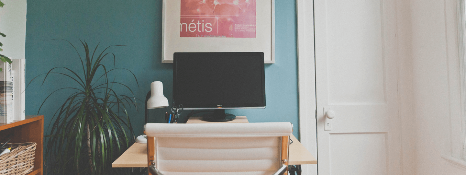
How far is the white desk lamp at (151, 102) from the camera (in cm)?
125.1
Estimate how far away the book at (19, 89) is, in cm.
125.2
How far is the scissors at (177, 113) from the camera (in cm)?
137.7
